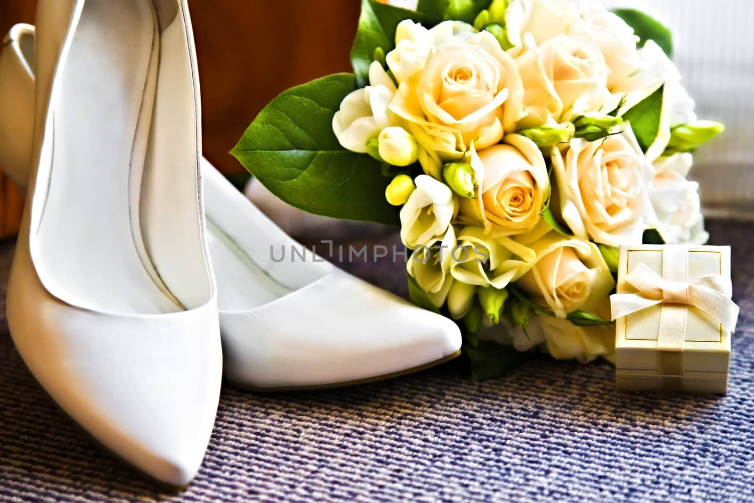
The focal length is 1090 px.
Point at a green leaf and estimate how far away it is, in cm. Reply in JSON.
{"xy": [314, 154], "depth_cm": 49.1}
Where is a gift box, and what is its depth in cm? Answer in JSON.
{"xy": [674, 317], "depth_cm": 45.7}
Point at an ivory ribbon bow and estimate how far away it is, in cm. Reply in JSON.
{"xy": [676, 294], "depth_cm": 46.2}
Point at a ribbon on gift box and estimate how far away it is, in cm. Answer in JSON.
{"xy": [675, 305], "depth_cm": 46.4}
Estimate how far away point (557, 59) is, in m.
0.472
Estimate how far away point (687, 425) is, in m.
0.449
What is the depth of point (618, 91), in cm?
49.4
